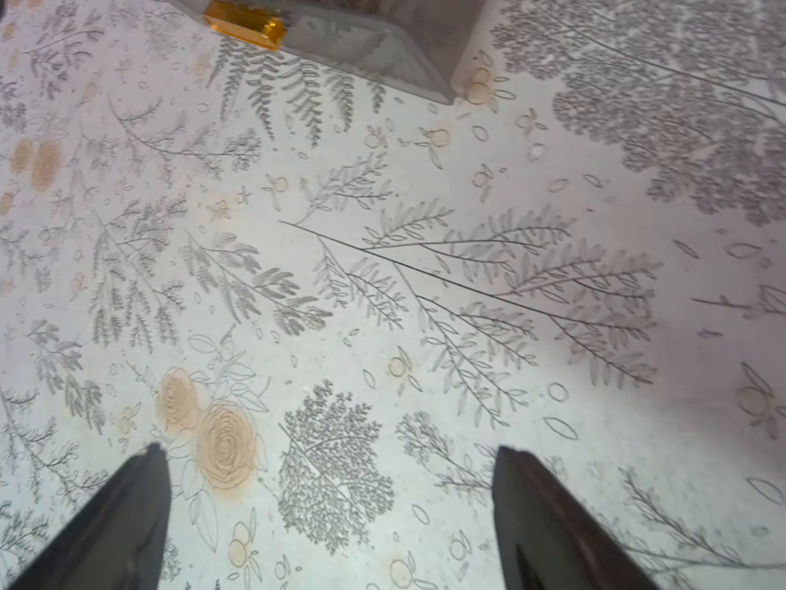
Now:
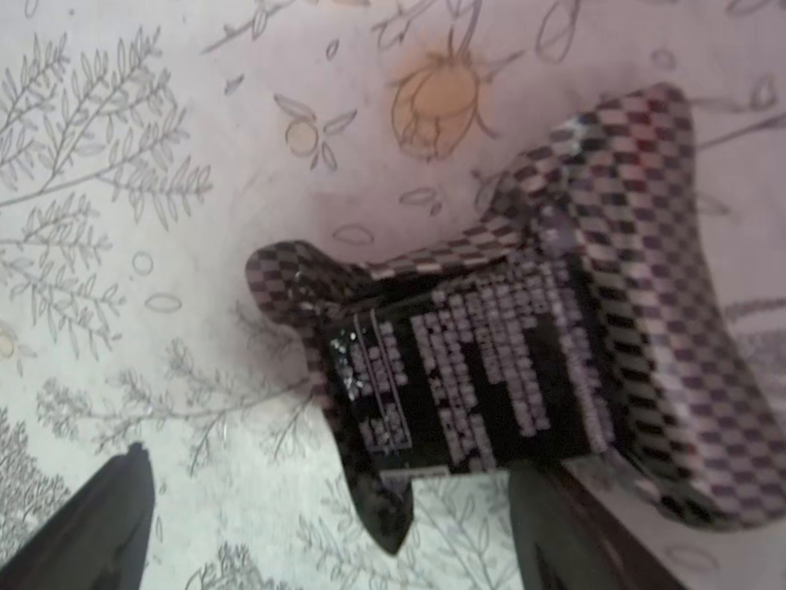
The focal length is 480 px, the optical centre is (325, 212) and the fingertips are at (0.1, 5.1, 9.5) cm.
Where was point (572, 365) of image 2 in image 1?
out of view
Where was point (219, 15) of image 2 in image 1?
[721, 286]
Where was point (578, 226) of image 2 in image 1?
out of view
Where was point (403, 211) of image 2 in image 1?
out of view
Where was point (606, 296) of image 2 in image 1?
out of view
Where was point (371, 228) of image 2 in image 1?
out of view
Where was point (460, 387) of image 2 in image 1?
out of view
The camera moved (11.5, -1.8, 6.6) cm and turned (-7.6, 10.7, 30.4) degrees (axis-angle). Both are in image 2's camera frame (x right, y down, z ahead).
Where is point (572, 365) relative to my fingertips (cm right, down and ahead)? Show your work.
In image 1: out of view, so can't triangulate
Depth ≈ 7.7 cm
Right of the camera ≈ 4.0 cm
Down from the camera ≈ 2.3 cm
From the fingertips = (right, down, depth) - fingertips = (4.0, 2.3, 7.7) - (0.1, 5.1, 9.5) = (3.9, -2.8, -1.8) cm
Is that point where the fingertips would close? no
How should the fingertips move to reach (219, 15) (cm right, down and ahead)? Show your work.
In image 1: (721, 286)
Lens distortion: small
With the camera's turn undone = (721, 286) rotated by (7.6, -10.7, -30.4) degrees = (566, 54)
Disparity in x = 566 - 219 = 347 px
Pixels from centre = 566 - 325 = 241 px
Depth = (focal length * move right - pixels from centre * move ahead) / disparity = (480 * 11.5 - 241 * 6.6) / 347 = (5520 - 1590.6) / 347 = 3929.4 / 347 = 11.3 cm
Right of the camera ≈ -2.5 cm
Down from the camera ≈ -4.3 cm
From the fingertips = (right, down, depth) - fingertips = (-2.5, -4.3, 11.3) - (0.1, 5.1, 9.5) = (-2.6, -9.4, 1.8) cm
Is that point where the fingertips would close? no
